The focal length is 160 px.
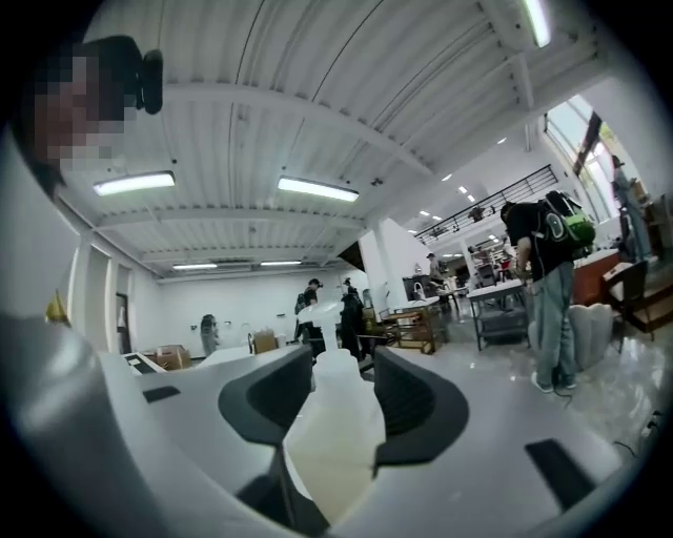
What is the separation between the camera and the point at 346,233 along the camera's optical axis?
429.9 centimetres

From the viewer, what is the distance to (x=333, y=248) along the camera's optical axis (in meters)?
5.125

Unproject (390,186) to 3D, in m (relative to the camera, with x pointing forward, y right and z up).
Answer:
(2.717, 0.942, 1.583)

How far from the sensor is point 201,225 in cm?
245.9

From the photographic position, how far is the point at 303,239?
422.7cm

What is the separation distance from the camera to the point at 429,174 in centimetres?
218.1

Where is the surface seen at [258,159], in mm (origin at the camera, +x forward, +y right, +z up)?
(1622, -1037, 1400)

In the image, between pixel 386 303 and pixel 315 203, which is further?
pixel 386 303

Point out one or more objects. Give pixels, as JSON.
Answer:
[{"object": "bottle", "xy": [333, 441]}]

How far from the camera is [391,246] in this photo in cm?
353.1

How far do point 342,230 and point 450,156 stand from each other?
296.9 centimetres

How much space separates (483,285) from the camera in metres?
2.440

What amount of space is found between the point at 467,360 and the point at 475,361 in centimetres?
11.1

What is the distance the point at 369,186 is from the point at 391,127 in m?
1.155

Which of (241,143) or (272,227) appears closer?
(241,143)

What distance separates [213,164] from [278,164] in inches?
32.93

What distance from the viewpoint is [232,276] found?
168.40 inches

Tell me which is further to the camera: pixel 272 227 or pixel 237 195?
pixel 272 227
